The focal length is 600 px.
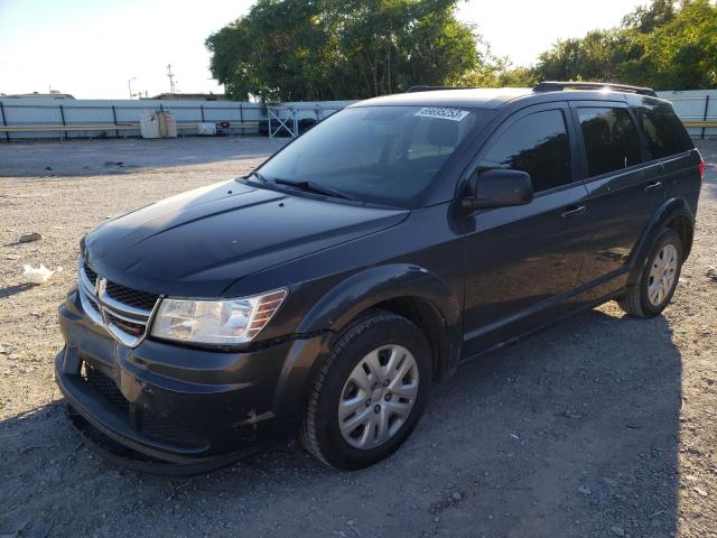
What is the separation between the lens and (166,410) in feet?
8.02

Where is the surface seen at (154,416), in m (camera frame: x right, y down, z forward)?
(-0.87, 0.62, 2.54)

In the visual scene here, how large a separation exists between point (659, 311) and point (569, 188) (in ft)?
6.03

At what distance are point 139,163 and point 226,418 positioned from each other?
18.7m

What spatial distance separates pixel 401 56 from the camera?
3741 cm

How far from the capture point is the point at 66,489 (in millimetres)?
2773

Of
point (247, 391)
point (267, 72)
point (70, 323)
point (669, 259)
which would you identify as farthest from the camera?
point (267, 72)

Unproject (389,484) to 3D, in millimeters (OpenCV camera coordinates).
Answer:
(147, 1028, 2850)

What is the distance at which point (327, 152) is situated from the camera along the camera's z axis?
3830 mm

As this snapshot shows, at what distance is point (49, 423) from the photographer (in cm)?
332

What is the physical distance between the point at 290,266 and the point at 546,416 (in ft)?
6.17

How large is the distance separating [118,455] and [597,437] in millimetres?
2436

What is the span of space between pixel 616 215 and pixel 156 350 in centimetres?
321

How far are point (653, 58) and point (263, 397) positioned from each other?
33.8 metres

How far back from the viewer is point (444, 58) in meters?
37.2

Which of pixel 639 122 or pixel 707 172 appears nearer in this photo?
pixel 639 122

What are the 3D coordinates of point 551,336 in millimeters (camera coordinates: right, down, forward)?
(1494, 524, 4621)

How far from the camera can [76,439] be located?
10.3 feet

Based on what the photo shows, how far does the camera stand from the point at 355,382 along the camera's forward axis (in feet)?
9.09

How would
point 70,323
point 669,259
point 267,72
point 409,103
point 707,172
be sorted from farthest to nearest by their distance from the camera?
point 267,72, point 707,172, point 669,259, point 409,103, point 70,323

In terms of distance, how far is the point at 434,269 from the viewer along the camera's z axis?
3014mm

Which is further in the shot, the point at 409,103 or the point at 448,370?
the point at 409,103
